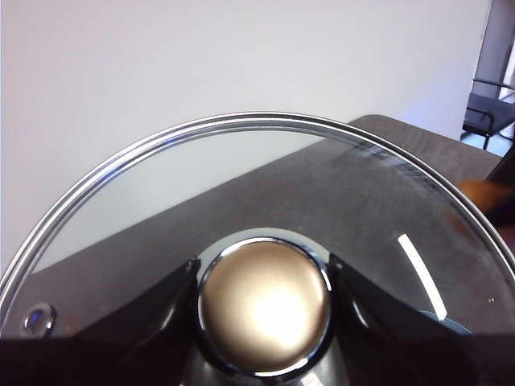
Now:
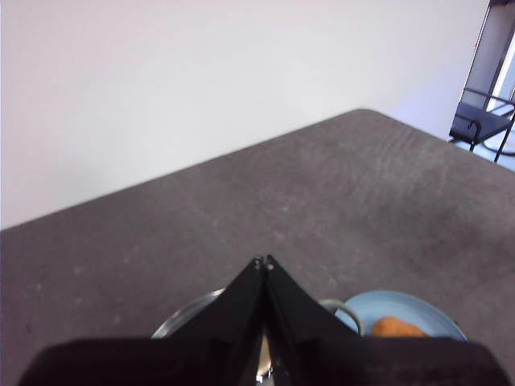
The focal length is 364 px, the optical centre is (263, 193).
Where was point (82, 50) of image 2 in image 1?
[91, 96]
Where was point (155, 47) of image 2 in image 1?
[160, 85]
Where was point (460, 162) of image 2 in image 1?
[475, 162]
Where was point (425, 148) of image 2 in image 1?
[437, 151]
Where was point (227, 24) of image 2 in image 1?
[227, 54]
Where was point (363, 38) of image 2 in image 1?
[363, 48]
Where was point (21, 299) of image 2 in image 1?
hidden
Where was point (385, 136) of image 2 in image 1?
[394, 143]
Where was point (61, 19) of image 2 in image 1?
[69, 70]
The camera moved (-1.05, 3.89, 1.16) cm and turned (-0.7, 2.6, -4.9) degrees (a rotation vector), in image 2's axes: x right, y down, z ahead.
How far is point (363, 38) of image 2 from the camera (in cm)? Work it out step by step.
Same point in image 1: (363, 48)
Lens distortion: small
With the camera's turn undone = (363, 48) rotated by (0.7, -2.6, 4.9) degrees = (358, 53)
Parallax in y = 53 − 38 = 15 px
Pixels from centre = 53 − 193 = -140 px
Depth = (focal length × move down − pixels from centre × move ahead) / parallax = (364 × 3.89 − (-140) × 1.16) / 15 = (1415.96 − (-162.4)) / 15 = 1578.36 / 15 = 105.2 cm
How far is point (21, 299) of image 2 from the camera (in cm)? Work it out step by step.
Same point in image 1: hidden, so can't triangulate
Estimated depth ≈ 60.6 cm
